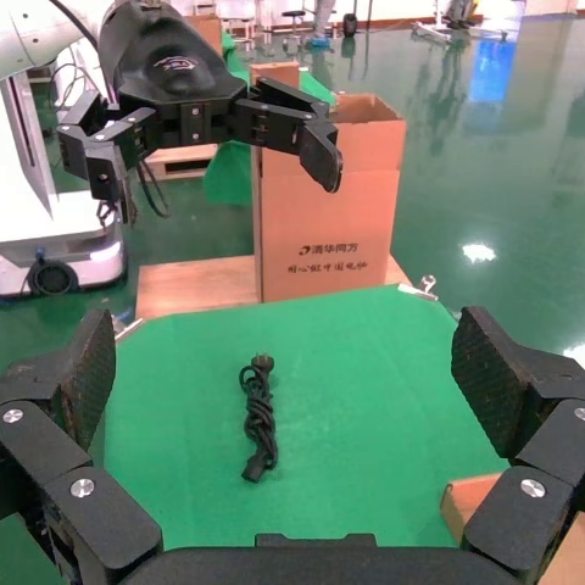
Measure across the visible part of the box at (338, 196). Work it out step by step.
True span ≈ 38.5 cm
Edges: (255, 200), (396, 194)
Apparent span = √((396 - 255)² + (200 - 194)²) = 141 px
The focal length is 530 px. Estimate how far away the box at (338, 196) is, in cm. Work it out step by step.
Depth = focal length × true span / apparent span = 530 × 38.5 / 141 = 144.7 cm
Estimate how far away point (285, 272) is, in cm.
156.2
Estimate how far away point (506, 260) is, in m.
2.12
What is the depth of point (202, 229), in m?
2.48
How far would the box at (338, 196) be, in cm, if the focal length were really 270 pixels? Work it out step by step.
Depth = focal length × true span / apparent span = 270 × 38.5 / 141 = 73.7 cm
